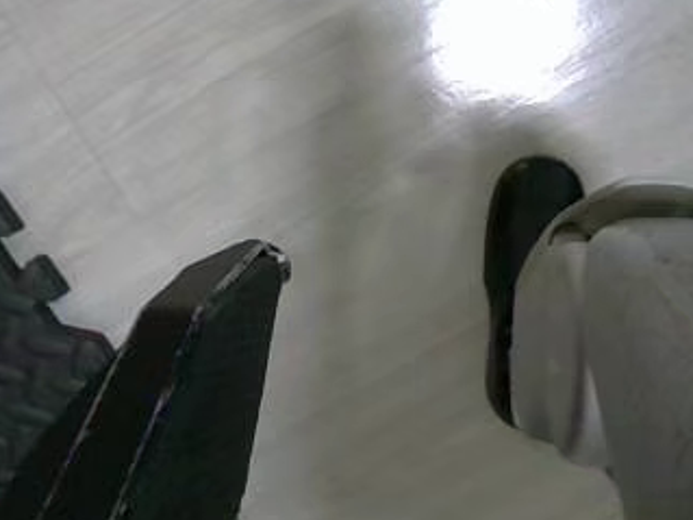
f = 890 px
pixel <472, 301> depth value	25 in.
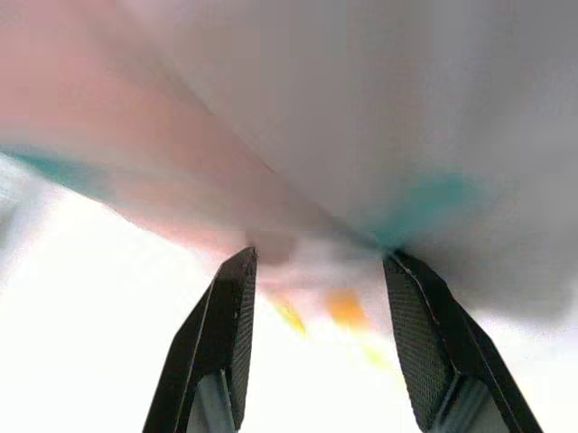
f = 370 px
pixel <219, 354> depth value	3 in.
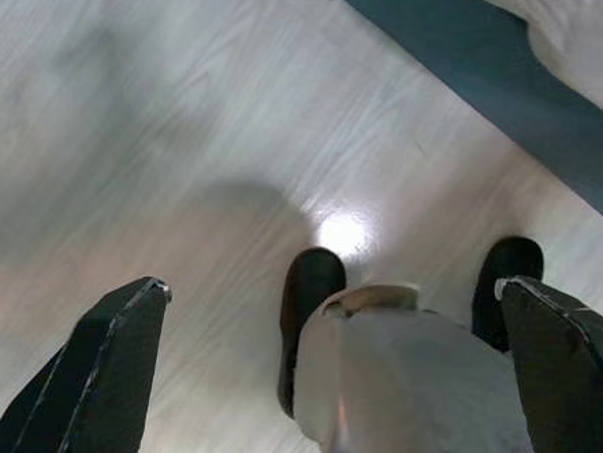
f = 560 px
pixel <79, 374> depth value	3 in.
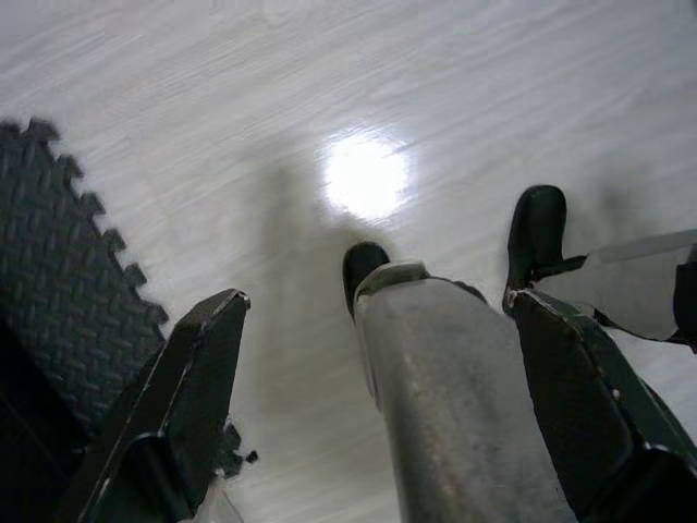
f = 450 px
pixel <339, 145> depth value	23 in.
